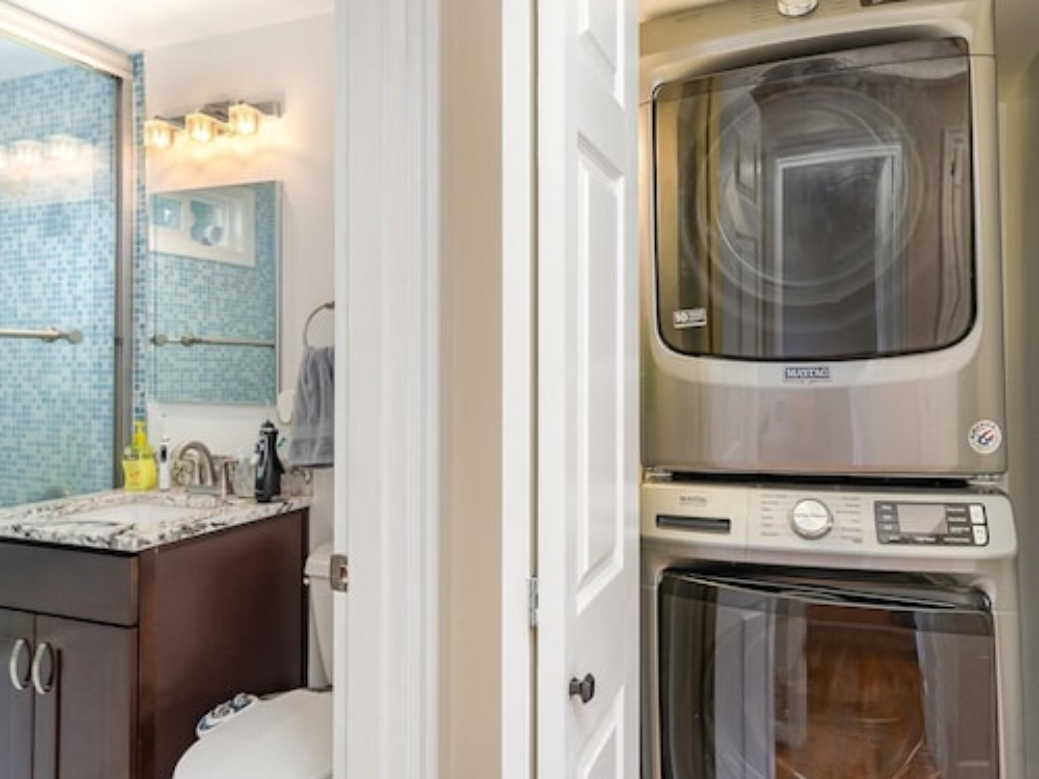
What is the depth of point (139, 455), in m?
2.287
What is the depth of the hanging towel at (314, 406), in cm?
195.1
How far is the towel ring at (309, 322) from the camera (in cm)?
212.7
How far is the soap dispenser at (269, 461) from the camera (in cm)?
208.2
